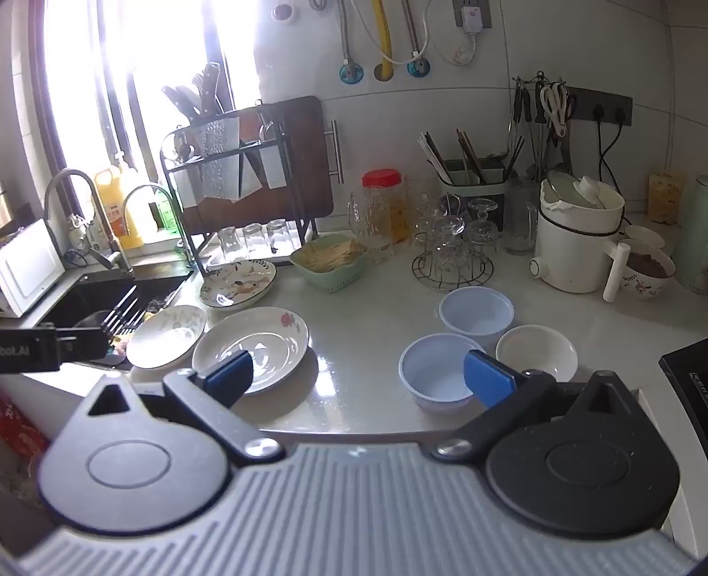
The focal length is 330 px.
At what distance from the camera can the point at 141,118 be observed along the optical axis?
0.835m

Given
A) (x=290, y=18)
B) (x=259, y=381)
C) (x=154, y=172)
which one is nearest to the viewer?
(x=259, y=381)

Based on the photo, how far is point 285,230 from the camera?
77.9 centimetres

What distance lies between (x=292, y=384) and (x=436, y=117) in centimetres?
65.4

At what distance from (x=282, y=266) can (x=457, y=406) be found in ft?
1.746

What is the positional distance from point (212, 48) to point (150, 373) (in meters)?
0.799

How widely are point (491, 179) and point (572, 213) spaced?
28.7 centimetres

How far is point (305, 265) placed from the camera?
2.183 ft

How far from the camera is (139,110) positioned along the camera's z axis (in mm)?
818

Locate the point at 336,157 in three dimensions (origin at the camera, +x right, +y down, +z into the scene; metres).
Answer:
(-0.053, -0.270, 0.746)

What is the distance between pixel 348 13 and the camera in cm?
56.6

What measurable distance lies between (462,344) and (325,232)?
1.810 ft

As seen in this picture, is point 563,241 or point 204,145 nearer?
point 563,241

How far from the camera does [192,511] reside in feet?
0.115

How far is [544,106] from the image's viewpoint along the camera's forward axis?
21.72 inches

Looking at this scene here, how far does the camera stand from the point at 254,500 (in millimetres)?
40

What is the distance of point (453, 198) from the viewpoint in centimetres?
61.5

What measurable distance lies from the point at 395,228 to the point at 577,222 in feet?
1.372

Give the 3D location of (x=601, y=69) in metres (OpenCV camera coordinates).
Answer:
(0.653, -0.545, 0.571)

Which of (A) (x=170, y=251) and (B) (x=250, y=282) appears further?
(A) (x=170, y=251)

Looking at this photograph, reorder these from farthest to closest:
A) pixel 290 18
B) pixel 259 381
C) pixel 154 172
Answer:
1. pixel 154 172
2. pixel 290 18
3. pixel 259 381

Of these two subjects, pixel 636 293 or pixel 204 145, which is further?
pixel 204 145

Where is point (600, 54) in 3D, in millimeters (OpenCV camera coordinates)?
(647, -582, 548)
